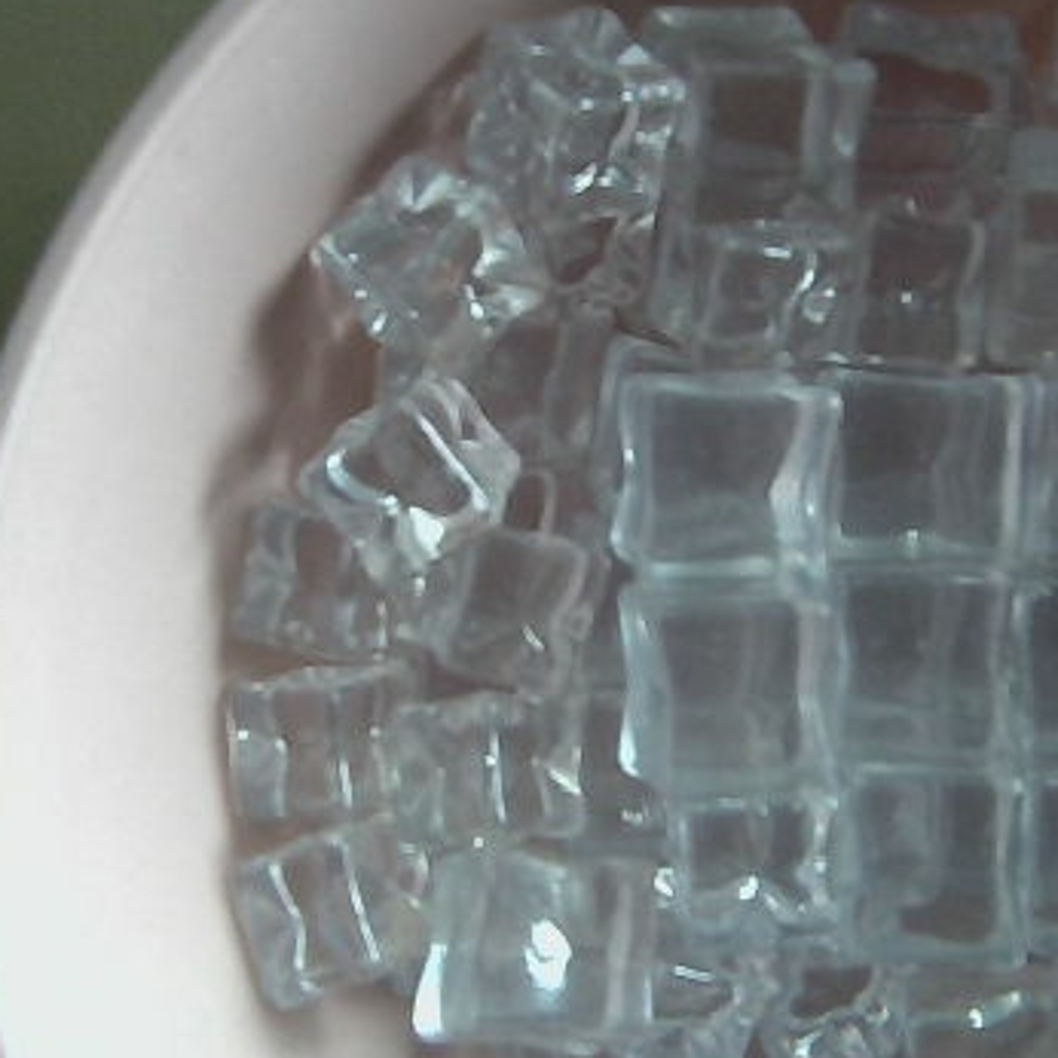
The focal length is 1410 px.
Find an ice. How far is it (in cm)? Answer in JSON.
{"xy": [432, 261], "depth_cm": 17.0}
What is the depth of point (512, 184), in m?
0.170
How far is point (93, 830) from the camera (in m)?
0.148
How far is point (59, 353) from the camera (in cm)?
12.9
